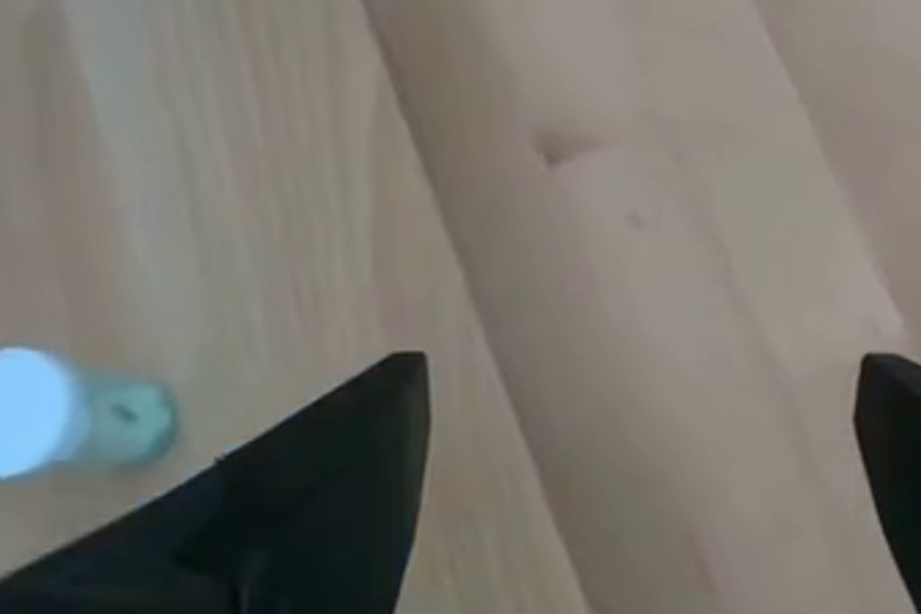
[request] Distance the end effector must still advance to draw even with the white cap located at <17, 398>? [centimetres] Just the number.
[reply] 6.6
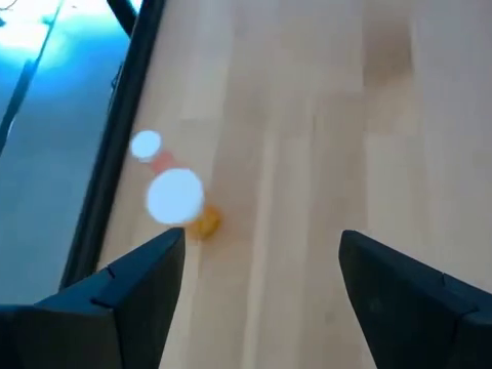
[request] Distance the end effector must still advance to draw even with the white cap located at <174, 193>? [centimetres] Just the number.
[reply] 13.7
